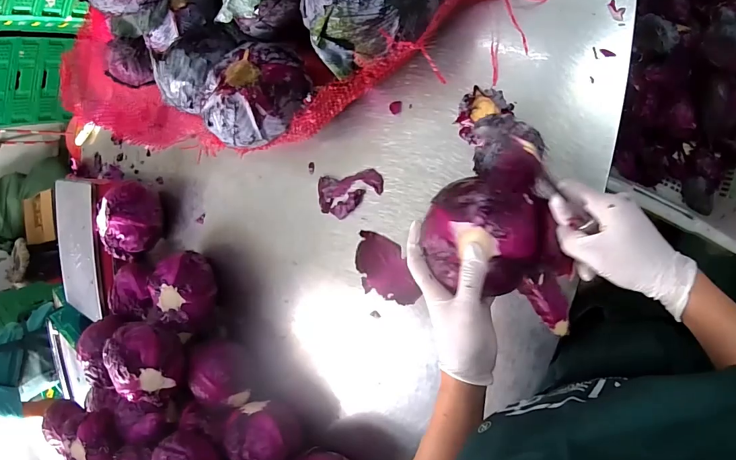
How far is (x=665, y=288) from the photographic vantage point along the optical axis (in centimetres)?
25.7

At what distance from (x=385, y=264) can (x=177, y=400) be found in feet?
1.489

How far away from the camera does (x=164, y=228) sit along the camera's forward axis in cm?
68.0

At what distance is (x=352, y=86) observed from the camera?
0.418 m

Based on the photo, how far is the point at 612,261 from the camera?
0.278 metres

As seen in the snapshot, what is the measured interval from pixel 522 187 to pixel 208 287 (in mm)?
450

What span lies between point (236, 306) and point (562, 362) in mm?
481

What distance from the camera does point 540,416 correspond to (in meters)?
0.243

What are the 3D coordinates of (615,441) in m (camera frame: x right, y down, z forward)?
(0.144, 0.119, 0.186)

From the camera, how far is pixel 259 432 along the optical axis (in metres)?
0.514

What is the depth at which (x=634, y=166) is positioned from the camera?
0.716 metres

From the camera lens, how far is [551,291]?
1.309 ft

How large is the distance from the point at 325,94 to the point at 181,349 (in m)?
0.401

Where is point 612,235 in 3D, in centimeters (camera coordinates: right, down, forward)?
(18.5, -0.1, 27.8)

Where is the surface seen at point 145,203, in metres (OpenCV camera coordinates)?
(-0.359, -0.054, 0.601)

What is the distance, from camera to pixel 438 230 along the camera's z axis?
0.353 meters
